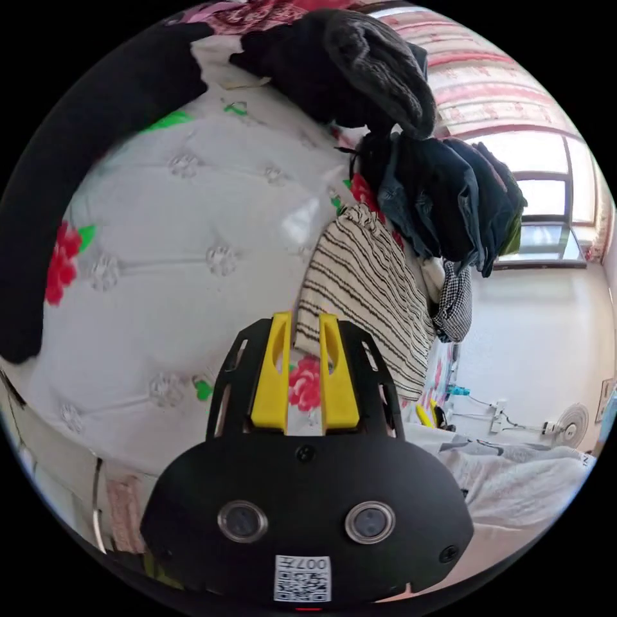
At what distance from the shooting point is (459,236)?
0.335 metres

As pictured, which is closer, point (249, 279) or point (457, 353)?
point (249, 279)

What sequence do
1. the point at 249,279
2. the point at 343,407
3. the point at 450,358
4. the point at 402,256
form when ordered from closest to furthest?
1. the point at 343,407
2. the point at 249,279
3. the point at 402,256
4. the point at 450,358

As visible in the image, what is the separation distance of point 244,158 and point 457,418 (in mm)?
2379

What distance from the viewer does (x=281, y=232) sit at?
210 millimetres

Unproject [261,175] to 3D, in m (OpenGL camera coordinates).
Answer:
(-0.063, 0.178, -0.188)

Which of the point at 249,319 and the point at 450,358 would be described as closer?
the point at 249,319

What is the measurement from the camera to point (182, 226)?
13.6 cm

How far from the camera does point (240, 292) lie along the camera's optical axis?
178 millimetres

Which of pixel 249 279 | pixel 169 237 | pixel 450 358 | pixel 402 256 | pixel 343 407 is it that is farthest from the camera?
pixel 450 358

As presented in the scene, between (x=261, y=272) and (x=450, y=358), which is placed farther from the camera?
(x=450, y=358)

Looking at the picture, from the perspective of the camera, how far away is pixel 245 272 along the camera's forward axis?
0.596 feet

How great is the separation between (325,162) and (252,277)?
0.272 m

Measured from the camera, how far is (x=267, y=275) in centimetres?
19.8

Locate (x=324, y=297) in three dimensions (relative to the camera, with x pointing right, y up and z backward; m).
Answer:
(0.018, 0.022, -0.245)

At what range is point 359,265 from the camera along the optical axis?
0.981 ft

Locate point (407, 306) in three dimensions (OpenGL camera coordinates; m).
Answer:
(0.269, 0.021, -0.463)

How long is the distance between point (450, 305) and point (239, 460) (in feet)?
2.425

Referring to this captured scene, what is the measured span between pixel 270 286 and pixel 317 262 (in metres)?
0.081

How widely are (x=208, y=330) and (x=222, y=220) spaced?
114mm

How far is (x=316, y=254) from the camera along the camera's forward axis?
0.246 m

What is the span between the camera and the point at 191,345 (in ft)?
0.472

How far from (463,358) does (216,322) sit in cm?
234.3
